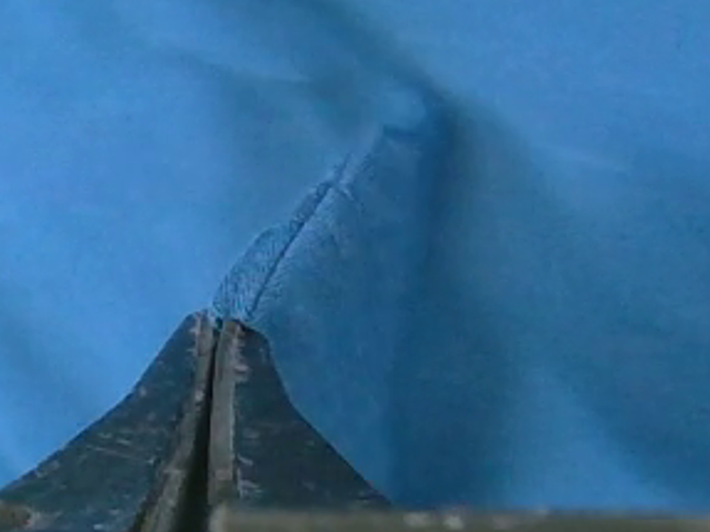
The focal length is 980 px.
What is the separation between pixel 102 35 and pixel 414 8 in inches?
2.48

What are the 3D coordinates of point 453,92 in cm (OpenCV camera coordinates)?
(1.6, -2.9, 16.4)

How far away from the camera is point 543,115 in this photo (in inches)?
6.31

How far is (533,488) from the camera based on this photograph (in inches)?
7.62

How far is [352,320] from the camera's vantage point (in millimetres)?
168

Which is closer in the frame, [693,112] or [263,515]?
[263,515]

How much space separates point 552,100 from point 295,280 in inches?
2.00

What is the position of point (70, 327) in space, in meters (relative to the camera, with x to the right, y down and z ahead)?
(-0.068, 0.015, 0.227)

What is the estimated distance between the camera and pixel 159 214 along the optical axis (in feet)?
0.655

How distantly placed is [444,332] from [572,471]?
0.117 ft

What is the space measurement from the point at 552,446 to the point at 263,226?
69 mm

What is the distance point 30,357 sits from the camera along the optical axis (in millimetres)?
235

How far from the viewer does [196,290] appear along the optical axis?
205mm

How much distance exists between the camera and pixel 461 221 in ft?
0.575

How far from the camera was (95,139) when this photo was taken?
0.646ft

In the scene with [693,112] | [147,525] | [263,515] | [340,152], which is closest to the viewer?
[263,515]

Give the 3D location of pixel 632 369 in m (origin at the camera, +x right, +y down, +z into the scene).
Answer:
(0.048, 0.018, 0.177)

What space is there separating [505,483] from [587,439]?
19 mm

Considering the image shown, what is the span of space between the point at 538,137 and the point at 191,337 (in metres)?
0.068

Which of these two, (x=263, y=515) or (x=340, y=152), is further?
(x=340, y=152)

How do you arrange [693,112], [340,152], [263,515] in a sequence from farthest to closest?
[340,152], [693,112], [263,515]

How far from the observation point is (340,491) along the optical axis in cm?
8.4

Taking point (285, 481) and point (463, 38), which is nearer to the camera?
point (285, 481)
